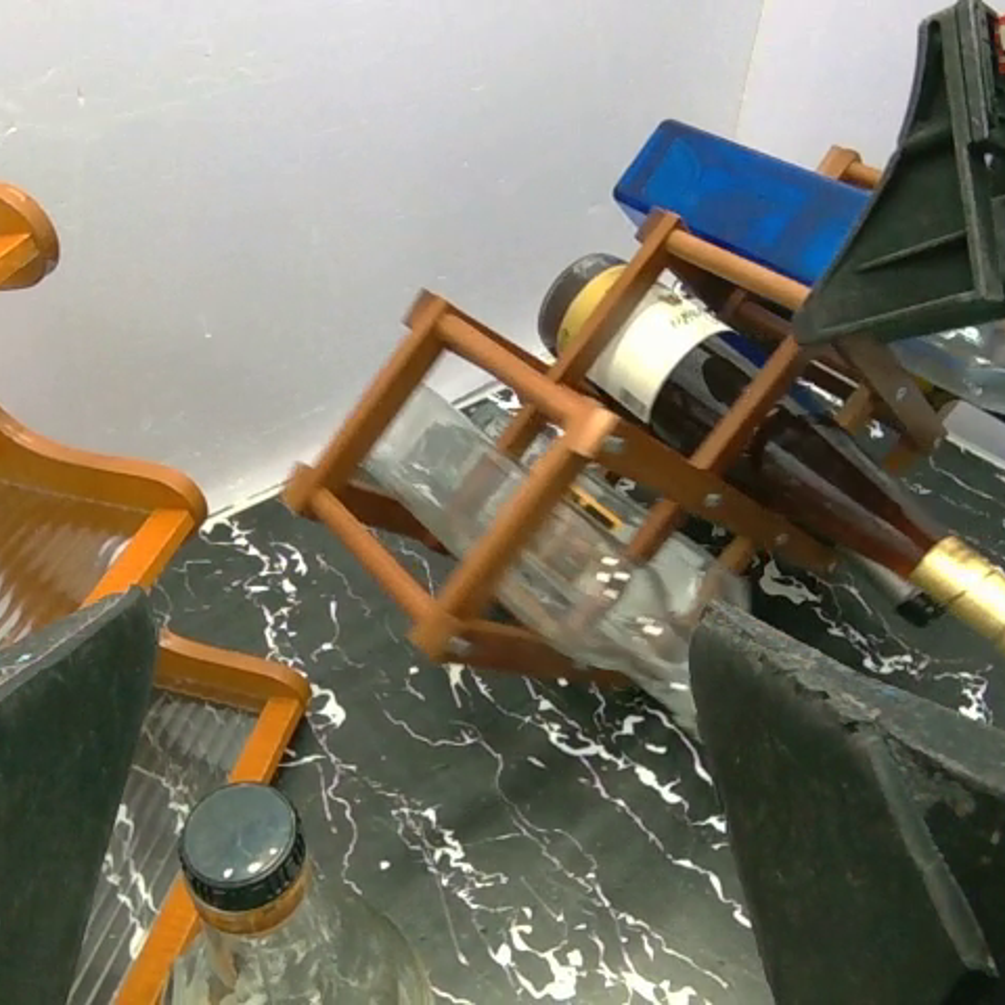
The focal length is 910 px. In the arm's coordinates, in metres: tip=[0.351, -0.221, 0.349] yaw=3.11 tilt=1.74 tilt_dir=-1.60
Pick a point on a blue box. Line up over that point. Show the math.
Blue box: at (754, 199)
Where the gripper would land: below the picture
Gap right in the picture ≈ 0.186 m
Gap up in the picture ≈ 0.397 m
Picture right, in the arm's axes = (cos(yaw), sin(yaw)) = (cos(3.11), sin(3.11)) = (-1.000, 0.032)
Picture up, in the arm's axes = (-sin(yaw), cos(yaw)) = (-0.032, -1.000)
Move = gap right × picture right + gap up × picture up = 0.186 × (-1.000, 0.032) + 0.397 × (-0.032, -1.000) = (-0.199, -0.391) m
Goal = tip + move = (0.351, -0.221) + (-0.199, -0.391) = (0.152, -0.612) m
Distance to move = √((-0.199)² + (-0.391)²) = 0.439 m
Lined up before the move (within 0.02 m)? 0.439 ≥ 0.02, so no
